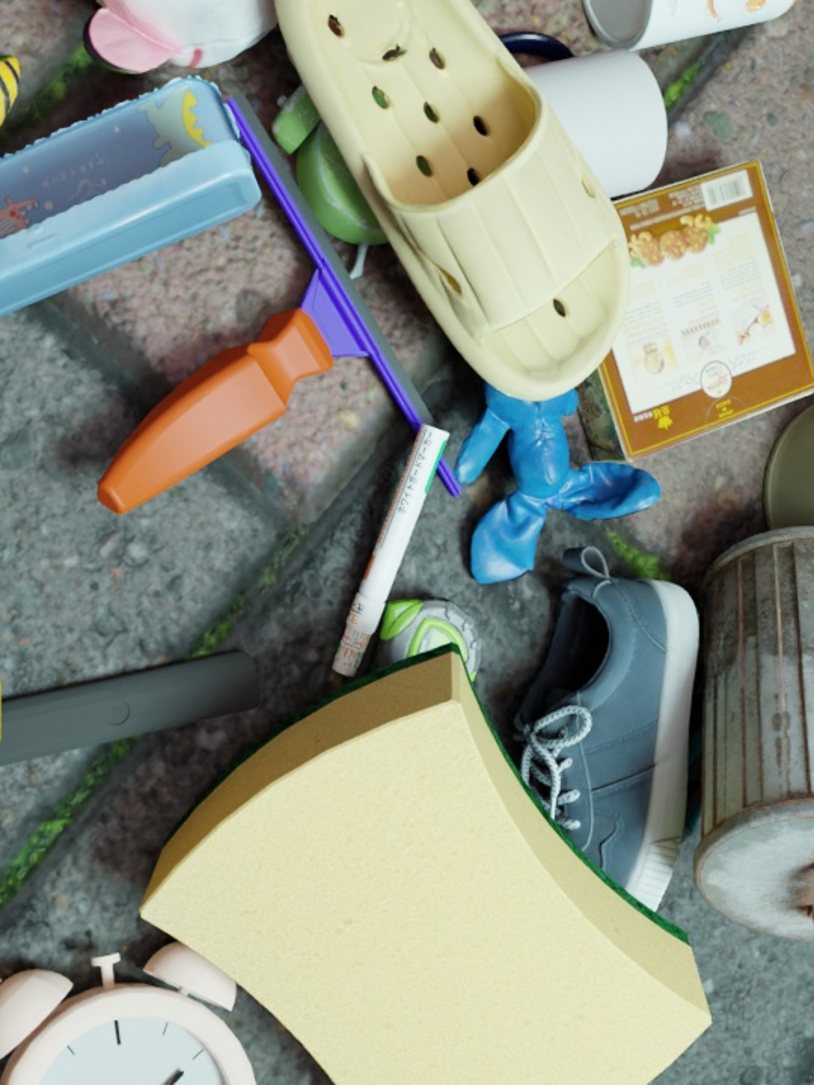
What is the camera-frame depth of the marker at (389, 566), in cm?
76.7
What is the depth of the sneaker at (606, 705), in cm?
79.0
